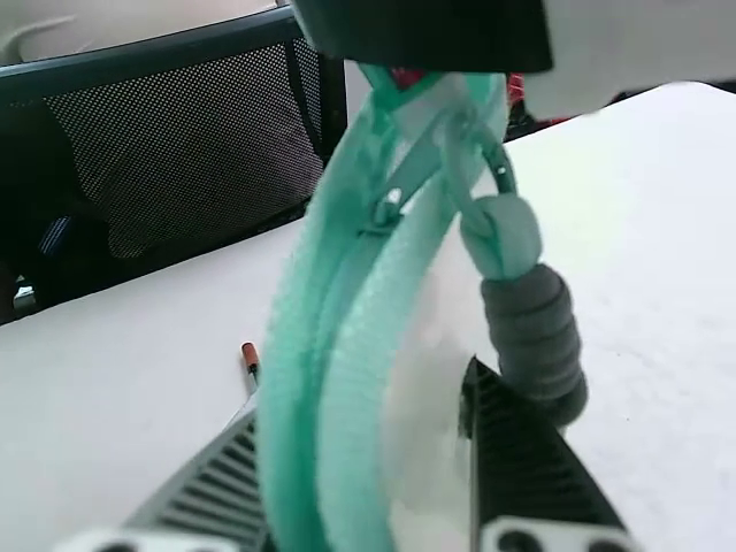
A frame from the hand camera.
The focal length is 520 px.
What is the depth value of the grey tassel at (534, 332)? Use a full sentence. From the look of it, the grey tassel at (534, 332) is 14.3 centimeters from the camera.
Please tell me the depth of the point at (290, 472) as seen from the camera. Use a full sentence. The scene depth at the point at (290, 472) is 11.5 centimeters.
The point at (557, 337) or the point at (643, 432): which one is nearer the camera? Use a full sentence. Of the two, the point at (557, 337) and the point at (643, 432), the one nearest the camera is the point at (557, 337).
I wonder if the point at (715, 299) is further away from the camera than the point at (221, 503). yes
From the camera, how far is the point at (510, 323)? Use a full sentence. The distance from the camera to the point at (510, 323) is 14.6 centimeters.
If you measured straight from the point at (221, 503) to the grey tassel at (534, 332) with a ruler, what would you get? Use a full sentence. The distance separating the point at (221, 503) and the grey tassel at (534, 332) is roughly 9.0 centimeters.
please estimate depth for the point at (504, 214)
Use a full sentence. Looking through the camera, the point at (504, 214) is about 13.5 centimeters away.
